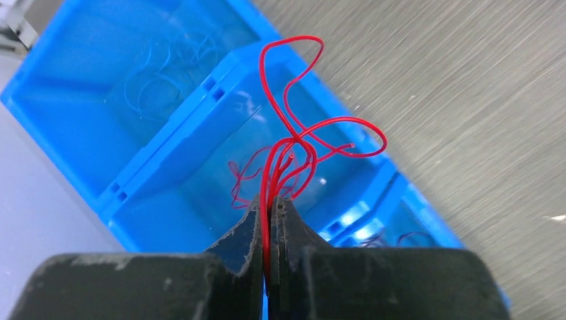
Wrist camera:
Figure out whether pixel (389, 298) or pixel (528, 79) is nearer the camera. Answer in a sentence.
Pixel (389, 298) is closer.
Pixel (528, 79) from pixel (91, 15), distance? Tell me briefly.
approx 418 millimetres
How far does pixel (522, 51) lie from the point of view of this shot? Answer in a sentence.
It's 290 millimetres away.
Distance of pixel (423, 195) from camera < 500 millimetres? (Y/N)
Y.
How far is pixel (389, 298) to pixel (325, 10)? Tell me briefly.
Just about 340 millimetres.
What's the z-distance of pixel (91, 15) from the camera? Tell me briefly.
Estimated at 282 millimetres.
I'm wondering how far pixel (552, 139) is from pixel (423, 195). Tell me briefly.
Best guess: 128 millimetres.
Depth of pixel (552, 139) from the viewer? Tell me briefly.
About 296 millimetres.
